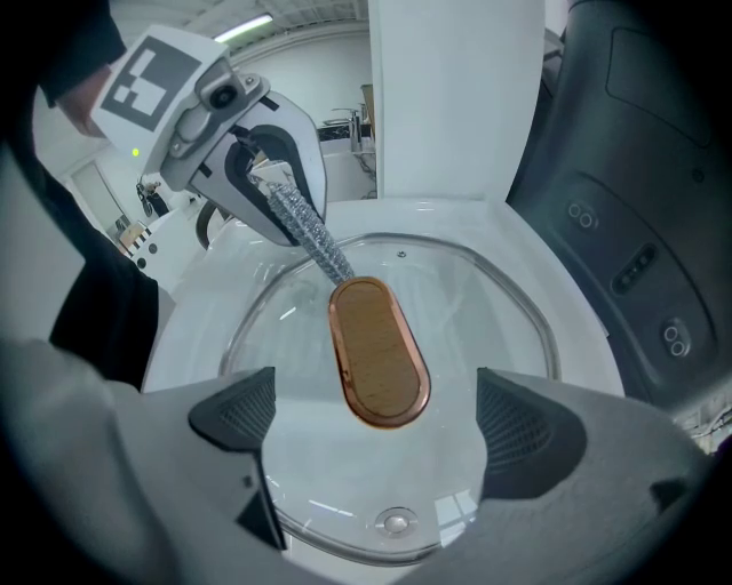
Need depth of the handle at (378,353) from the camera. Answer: Roughly 7.1 cm.
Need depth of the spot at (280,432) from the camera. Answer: Roughly 11.9 cm.
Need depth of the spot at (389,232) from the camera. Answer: Roughly 21.2 cm.
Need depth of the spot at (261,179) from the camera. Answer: Roughly 47.4 cm.
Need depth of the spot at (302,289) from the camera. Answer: Roughly 19.9 cm.
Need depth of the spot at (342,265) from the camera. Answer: Roughly 12.3 cm.
